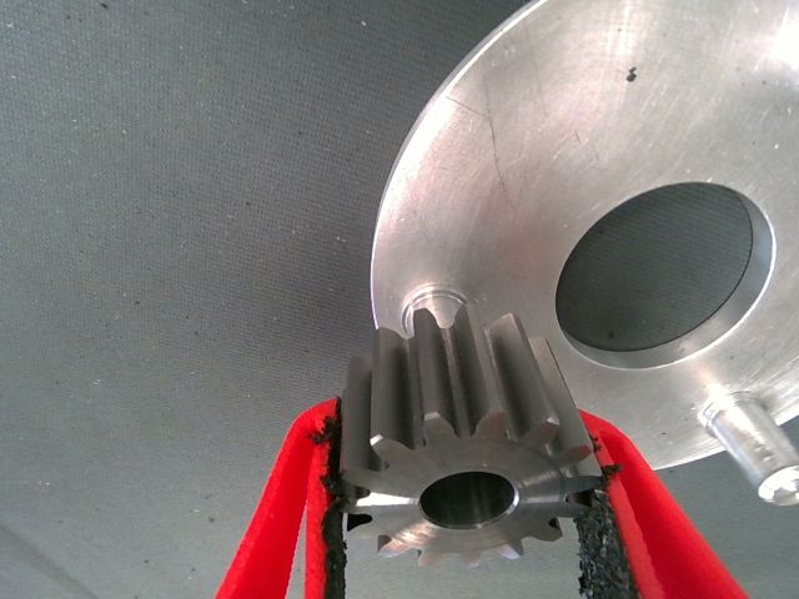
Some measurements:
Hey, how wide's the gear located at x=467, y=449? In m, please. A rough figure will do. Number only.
0.04
